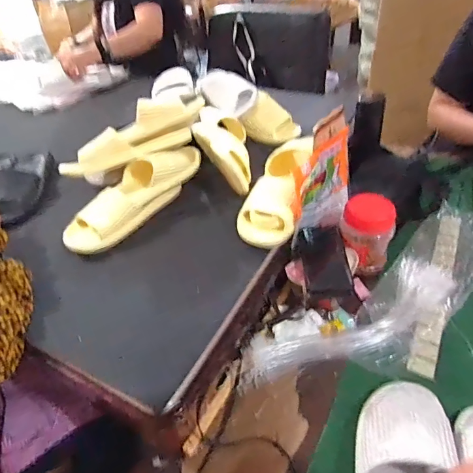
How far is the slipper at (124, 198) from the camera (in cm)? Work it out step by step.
Edge pixels: (68, 249), (195, 147)
Real size parallel to the image plane ~ 31.7 cm
Apparent size = sqrt((195 - 68)**2 + (249 - 147)**2) = 163 px
Focal length ~ 380 px
Distance from the camera = focal length * real size / apparent size = 380 * 31.7 / 163 = 73.9 cm
